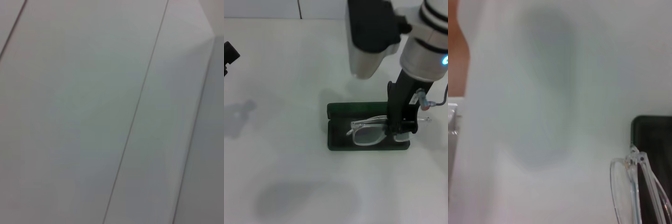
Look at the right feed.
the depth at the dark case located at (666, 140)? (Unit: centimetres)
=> 27.3 cm
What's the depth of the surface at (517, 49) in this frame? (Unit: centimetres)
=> 32.3 cm
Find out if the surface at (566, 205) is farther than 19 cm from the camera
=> Yes
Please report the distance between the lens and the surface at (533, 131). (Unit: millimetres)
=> 302 mm
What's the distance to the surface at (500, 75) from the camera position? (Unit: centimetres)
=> 31.8 cm
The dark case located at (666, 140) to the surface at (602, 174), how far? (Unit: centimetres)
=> 7.1 cm
